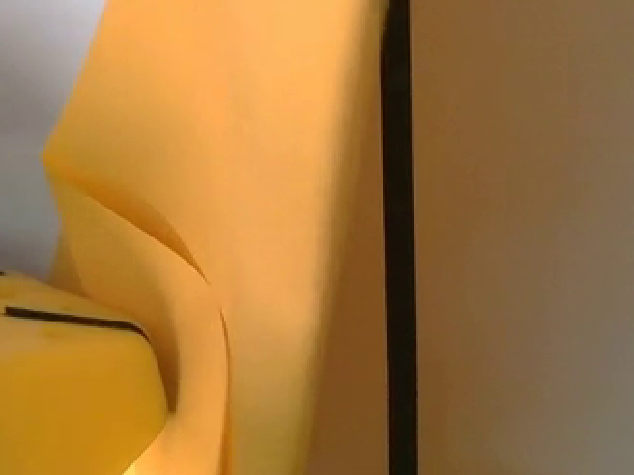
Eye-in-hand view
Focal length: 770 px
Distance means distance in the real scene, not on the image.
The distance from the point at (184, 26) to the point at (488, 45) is 4.4 cm.
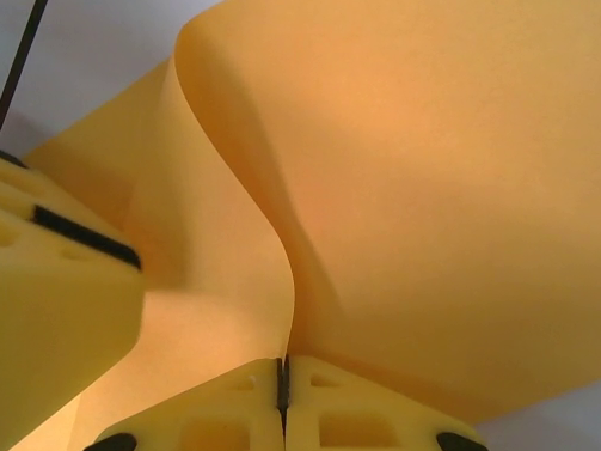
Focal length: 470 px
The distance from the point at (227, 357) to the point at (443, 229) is 5.1 cm.
